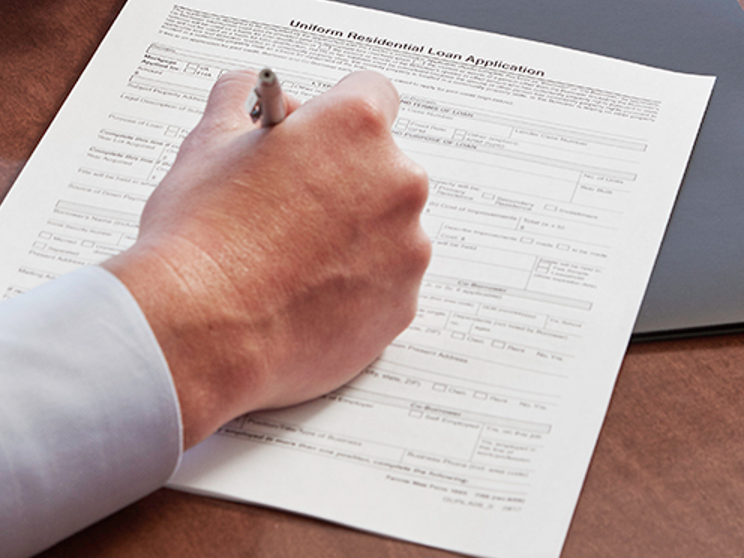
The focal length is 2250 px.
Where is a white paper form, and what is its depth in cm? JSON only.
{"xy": [488, 276], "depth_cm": 72.7}
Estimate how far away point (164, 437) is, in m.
0.654
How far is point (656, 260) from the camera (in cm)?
73.3
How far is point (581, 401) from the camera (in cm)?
69.1
